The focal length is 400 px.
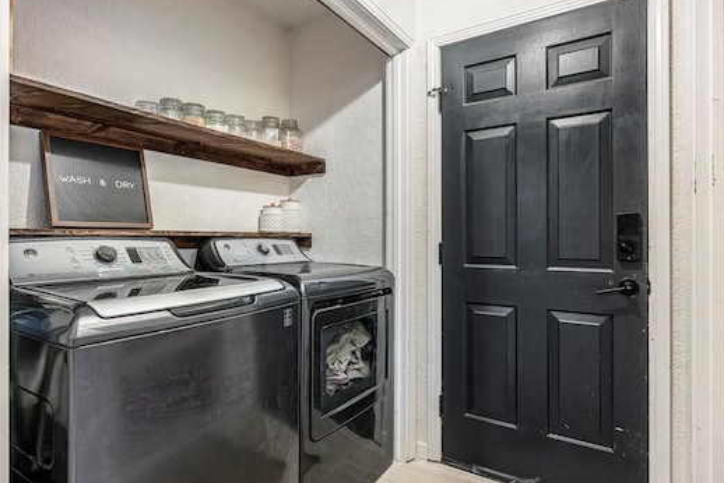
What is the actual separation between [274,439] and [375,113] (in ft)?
5.28

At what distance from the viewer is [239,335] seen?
3.83 ft

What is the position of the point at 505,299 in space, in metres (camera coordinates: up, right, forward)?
(-0.26, 0.64, 1.81)

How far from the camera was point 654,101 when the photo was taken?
1.49 meters

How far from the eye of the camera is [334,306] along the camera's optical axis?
157 cm

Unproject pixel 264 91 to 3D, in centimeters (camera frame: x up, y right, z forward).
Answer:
(88, -57, 232)

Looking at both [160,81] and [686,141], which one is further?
[160,81]

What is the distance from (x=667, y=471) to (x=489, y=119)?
153cm

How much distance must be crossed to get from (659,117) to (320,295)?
4.59 ft

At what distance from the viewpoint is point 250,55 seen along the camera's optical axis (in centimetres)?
225

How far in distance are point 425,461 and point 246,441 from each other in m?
1.15

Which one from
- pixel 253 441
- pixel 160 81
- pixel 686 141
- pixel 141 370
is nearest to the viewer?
pixel 141 370

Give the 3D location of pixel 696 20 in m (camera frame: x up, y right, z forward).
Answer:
(0.77, 1.16, 1.41)

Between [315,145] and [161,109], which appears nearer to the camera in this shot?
[161,109]

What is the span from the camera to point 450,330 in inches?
76.8

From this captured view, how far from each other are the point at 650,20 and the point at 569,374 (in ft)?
4.59

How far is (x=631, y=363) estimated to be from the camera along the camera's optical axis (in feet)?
5.11

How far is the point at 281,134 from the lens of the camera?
221 centimetres

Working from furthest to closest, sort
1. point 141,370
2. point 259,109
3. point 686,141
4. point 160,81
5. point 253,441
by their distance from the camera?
1. point 259,109
2. point 160,81
3. point 686,141
4. point 253,441
5. point 141,370

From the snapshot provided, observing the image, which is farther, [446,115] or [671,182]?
[446,115]

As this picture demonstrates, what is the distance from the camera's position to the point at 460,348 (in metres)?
1.92

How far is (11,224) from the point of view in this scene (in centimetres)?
137

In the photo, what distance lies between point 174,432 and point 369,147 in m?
1.61
